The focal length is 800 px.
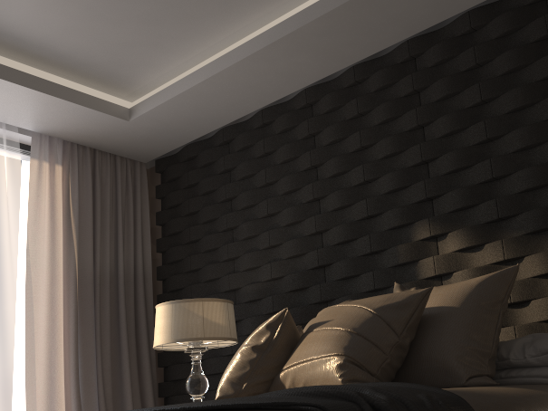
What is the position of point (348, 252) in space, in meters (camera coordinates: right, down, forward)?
(0.41, 0.26, 4.42)

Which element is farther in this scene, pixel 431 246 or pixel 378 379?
pixel 431 246

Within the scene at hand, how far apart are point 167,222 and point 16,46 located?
5.62 ft

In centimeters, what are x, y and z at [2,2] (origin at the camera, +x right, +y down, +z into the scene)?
(-136, -102, 407)

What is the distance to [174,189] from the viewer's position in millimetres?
5768

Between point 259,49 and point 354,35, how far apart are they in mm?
522

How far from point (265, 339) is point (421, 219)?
4.09 ft

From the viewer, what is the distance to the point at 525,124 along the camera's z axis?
145 inches

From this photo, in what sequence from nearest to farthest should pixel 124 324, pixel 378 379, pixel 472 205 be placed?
1. pixel 378 379
2. pixel 472 205
3. pixel 124 324

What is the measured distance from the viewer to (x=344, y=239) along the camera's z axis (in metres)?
4.39

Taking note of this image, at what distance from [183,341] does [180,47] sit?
167 cm

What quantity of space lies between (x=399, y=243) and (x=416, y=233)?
0.13 m

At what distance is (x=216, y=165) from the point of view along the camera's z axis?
5417mm

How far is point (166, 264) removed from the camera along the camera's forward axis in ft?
18.6

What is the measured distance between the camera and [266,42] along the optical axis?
14.0 feet

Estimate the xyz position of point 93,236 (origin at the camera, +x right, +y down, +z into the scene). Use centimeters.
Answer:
(-122, 21, 553)

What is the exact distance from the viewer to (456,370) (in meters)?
2.89

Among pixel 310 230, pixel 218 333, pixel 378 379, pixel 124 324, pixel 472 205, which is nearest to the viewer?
pixel 378 379

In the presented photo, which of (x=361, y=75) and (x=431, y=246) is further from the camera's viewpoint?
(x=361, y=75)

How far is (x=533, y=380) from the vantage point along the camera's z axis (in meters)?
2.95

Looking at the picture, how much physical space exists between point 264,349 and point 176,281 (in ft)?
7.88

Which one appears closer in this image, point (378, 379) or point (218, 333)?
point (378, 379)

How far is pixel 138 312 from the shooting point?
5633mm
